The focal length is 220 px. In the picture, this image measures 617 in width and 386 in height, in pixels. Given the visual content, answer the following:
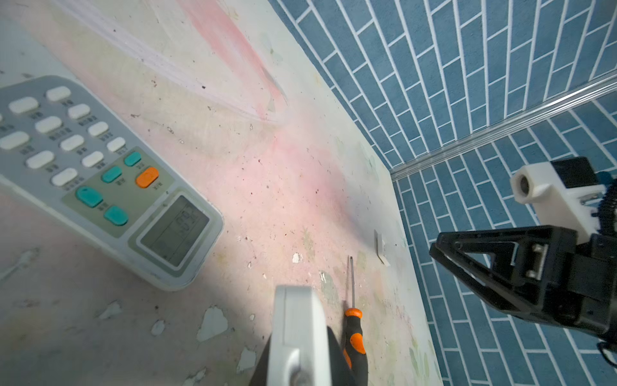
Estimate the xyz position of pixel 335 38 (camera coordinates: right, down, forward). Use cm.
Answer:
(7.4, -33.2, 44.6)

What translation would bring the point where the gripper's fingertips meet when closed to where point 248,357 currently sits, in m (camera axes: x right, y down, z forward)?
(-0.035, 0.044, 0.057)

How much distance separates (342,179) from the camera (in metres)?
0.390

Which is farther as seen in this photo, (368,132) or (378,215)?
(368,132)

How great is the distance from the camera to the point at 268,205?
0.214 metres

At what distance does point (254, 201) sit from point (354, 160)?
1.129ft

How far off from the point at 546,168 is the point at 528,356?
1.765 feet

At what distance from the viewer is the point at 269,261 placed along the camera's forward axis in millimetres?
193

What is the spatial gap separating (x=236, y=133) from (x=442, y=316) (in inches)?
27.91

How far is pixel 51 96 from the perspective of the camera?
0.097m

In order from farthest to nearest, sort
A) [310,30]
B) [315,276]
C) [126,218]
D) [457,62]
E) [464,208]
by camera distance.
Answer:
1. [464,208]
2. [457,62]
3. [310,30]
4. [315,276]
5. [126,218]

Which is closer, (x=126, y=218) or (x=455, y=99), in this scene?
(x=126, y=218)

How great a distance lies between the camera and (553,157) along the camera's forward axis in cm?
56.8

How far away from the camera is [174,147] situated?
0.155 m

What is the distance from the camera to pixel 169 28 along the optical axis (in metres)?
0.185

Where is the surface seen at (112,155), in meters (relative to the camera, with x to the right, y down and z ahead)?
(-0.096, -0.026, 0.110)

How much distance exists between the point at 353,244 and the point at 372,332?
0.387ft

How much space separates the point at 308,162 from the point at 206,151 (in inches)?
6.28

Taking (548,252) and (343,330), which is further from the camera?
(343,330)

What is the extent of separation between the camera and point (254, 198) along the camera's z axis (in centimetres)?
20.3

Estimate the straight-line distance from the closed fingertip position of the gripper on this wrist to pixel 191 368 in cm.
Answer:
7.5

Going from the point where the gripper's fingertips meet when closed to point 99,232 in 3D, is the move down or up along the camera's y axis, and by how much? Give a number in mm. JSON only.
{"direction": "up", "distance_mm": 42}

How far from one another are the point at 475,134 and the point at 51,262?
91.6 centimetres

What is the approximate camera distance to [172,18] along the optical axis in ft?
0.624

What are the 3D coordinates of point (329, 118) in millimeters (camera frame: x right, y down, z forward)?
(58, -172, 434)

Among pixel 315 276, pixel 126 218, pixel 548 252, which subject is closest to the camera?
pixel 126 218

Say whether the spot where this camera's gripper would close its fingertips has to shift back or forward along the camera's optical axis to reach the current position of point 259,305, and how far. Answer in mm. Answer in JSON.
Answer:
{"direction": "forward", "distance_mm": 77}
